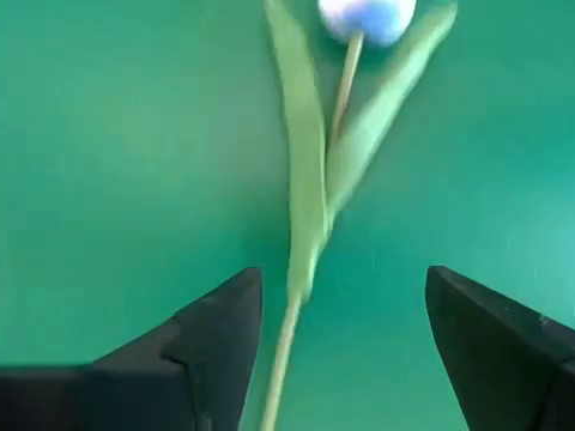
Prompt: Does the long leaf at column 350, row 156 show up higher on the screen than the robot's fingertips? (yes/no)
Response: yes

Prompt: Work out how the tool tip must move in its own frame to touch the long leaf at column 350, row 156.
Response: 0.3 centimetres right, 2.5 centimetres up and 4.6 centimetres forward

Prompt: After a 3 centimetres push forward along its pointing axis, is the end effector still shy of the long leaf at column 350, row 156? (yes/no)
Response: yes

